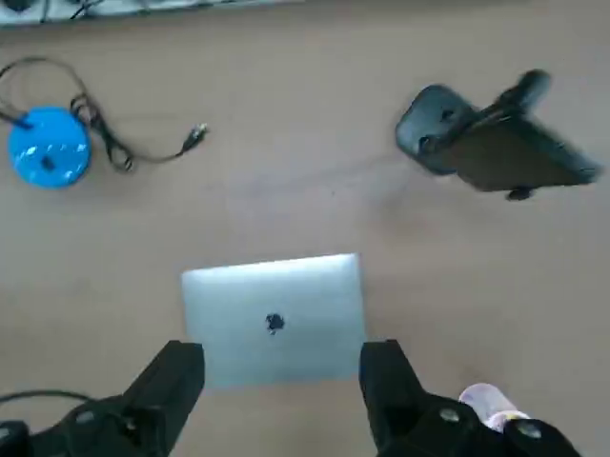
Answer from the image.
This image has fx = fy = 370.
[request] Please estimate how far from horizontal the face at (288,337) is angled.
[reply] 1°
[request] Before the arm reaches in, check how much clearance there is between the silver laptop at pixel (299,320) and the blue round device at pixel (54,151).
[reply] 0.243 m
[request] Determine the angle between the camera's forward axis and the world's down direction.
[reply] 3°
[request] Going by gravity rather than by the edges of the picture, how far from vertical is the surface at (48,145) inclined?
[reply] 88°
